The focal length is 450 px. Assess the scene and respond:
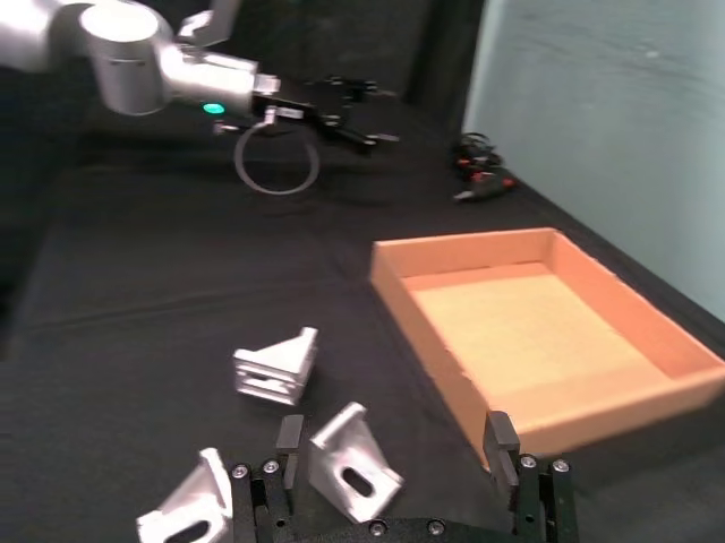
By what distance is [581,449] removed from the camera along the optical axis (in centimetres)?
28.9

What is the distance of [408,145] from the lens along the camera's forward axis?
2.335ft

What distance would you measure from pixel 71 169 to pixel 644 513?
0.601 metres

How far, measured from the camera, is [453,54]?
1.030 m

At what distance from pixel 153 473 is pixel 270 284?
17.7 cm

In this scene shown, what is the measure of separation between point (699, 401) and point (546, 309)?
129 millimetres

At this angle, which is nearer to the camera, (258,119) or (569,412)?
(569,412)

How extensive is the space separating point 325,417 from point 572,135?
852 mm

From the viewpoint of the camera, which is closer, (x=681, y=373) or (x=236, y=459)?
(x=236, y=459)

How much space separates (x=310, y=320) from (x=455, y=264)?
0.159 metres

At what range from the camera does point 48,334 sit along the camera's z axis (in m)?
0.304

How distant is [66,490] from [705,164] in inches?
33.75

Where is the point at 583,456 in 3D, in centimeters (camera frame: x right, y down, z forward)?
(14.3, 11.9, 28.5)

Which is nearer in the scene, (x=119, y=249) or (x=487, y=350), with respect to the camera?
(x=487, y=350)

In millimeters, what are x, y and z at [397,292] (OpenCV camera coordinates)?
(28, 16, 357)

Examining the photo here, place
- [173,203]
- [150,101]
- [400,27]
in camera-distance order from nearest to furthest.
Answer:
1. [150,101]
2. [173,203]
3. [400,27]

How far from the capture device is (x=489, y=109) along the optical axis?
1.133m

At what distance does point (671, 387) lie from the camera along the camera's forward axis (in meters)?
0.288

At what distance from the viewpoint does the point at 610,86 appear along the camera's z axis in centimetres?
81.1

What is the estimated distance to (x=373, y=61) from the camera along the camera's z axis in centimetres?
95.4

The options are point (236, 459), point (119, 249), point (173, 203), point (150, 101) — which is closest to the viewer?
point (236, 459)

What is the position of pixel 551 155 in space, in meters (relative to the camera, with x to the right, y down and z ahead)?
(0.409, -0.254, 0.960)

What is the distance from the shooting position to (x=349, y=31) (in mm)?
902
